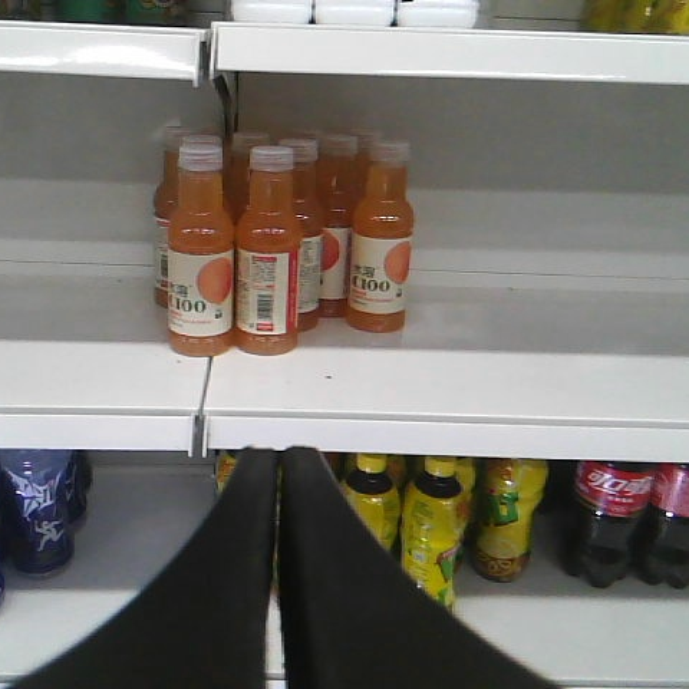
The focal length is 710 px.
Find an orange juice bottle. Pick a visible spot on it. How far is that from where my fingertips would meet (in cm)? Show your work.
Where the fingertips would meet: pixel (279, 499), depth ≈ 12.0 cm
Orange juice bottle: pixel (385, 218), depth ≈ 71.9 cm
Forward = object depth - fingertip depth = 71.9 - 12.0 = 59.9 cm
Right of the fingertips ≈ 10.7 cm
Down from the fingertips ≈ -13.5 cm
Distance = √(forward² + right² + down²) = √(59.9² + 10.7² + (-13.5)²) = 62.3 cm
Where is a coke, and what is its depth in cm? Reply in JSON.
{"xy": [612, 488], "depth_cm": 77.6}
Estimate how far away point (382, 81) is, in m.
0.822
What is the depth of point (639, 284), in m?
0.905
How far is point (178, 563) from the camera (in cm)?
8.1
